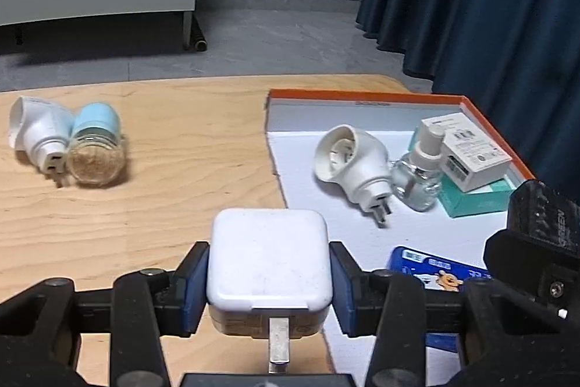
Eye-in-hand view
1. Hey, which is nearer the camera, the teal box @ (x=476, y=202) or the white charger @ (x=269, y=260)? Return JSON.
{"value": "white charger"}
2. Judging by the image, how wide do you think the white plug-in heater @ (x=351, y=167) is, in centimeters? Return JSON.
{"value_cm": 5.2}
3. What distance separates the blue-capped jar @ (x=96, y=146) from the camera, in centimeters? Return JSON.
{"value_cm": 31.7}
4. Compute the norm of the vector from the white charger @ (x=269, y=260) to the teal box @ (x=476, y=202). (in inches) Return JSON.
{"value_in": 11.0}
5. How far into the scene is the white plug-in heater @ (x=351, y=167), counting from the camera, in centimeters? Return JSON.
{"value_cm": 33.2}
